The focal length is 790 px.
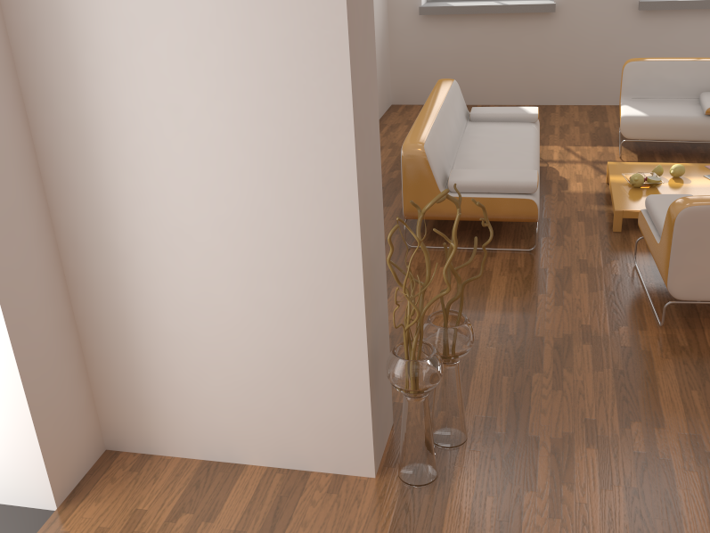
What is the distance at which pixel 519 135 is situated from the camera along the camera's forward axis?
577cm

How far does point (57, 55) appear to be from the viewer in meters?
2.55

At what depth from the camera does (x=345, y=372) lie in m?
2.79

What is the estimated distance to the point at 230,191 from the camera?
2603 mm

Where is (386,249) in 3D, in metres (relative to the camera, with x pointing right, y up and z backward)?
(0.20, 0.11, -4.93)

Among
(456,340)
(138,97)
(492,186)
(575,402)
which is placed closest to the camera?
(138,97)

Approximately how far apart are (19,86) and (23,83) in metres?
0.02

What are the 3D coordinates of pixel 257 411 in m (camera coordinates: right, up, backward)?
(-0.37, -0.54, -2.96)

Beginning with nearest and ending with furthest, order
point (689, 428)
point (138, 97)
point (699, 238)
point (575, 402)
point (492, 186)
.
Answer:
point (138, 97), point (689, 428), point (575, 402), point (699, 238), point (492, 186)

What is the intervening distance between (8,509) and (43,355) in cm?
139

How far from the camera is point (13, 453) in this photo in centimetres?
285

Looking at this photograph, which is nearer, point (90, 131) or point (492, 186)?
point (90, 131)

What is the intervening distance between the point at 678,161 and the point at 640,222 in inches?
84.4

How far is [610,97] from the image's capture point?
7.89 m

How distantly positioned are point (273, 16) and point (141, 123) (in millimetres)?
584

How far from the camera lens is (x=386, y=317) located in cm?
303

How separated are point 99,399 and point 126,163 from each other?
102 cm

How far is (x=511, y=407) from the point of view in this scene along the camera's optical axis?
332 centimetres

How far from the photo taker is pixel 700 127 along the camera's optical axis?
602 cm

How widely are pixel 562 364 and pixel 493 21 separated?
17.0 feet

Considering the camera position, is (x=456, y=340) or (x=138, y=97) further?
(x=456, y=340)

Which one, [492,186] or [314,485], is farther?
[492,186]

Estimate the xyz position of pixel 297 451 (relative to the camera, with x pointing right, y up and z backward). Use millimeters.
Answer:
(-216, -701, -3000)
